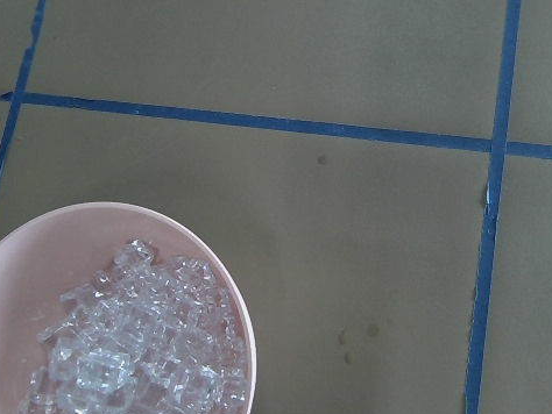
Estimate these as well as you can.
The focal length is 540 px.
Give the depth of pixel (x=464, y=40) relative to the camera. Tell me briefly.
The range from the camera to pixel (x=464, y=40) is 417 mm.
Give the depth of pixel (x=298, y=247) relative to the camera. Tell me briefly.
The range from the camera to pixel (x=298, y=247) is 411 mm.
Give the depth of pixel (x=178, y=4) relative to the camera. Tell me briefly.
The range from the camera to pixel (x=178, y=4) is 472 mm.
